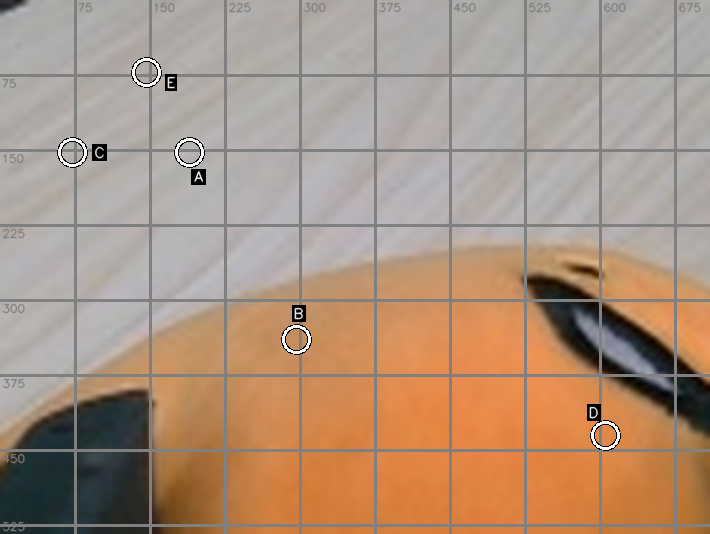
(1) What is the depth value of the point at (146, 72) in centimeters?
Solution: about 35.0 cm
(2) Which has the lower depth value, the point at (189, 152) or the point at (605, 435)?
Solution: the point at (605, 435)
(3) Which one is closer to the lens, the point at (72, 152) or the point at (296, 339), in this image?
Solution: the point at (296, 339)
